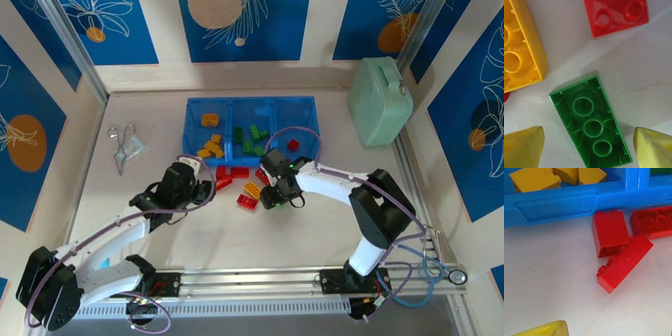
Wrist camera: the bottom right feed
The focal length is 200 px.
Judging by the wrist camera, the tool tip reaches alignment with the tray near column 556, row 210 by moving up.
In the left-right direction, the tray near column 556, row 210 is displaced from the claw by 58 millimeters to the left.
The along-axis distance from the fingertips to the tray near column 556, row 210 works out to 115 millimeters.
